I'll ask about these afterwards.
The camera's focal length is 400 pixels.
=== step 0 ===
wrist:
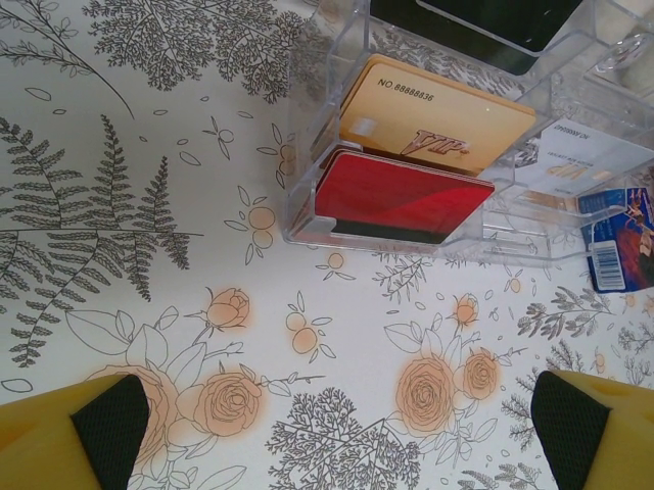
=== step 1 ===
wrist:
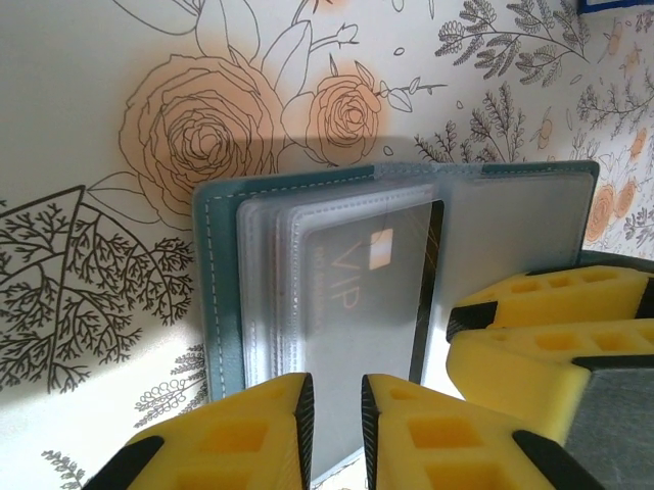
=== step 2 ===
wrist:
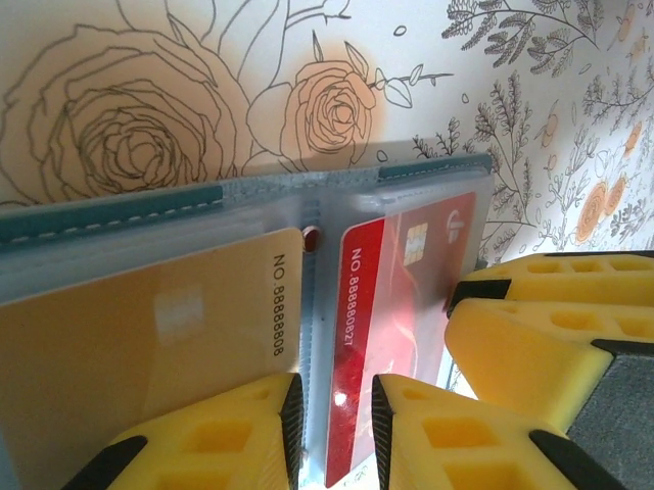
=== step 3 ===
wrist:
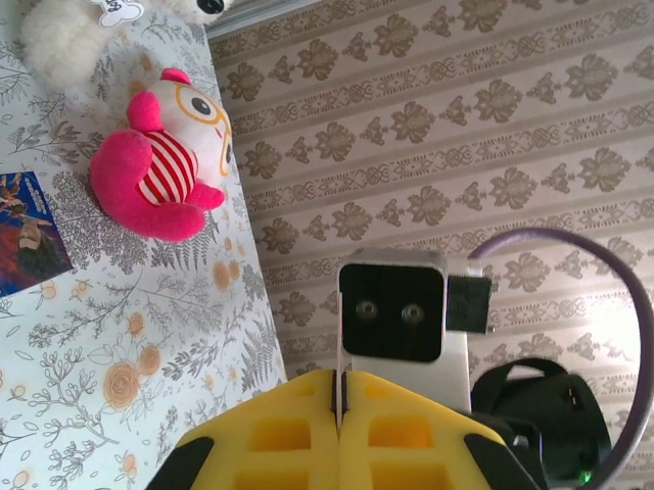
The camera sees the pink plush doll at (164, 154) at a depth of 36.4 cm.
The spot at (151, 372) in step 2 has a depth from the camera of 6.8 cm.
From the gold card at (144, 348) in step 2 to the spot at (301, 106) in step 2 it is 5.6 cm.
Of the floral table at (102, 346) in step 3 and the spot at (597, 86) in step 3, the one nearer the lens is the floral table at (102, 346) in step 3.
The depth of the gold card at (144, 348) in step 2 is 6.6 cm.
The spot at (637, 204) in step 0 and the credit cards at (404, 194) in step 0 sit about 22.2 cm from each other.
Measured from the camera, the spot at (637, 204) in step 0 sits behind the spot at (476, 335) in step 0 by 5.1 cm.
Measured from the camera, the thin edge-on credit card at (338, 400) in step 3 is 7.3 cm away.
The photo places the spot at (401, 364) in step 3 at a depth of 16.7 cm.
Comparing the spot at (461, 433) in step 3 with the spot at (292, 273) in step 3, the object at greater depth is the spot at (292, 273) in step 3.
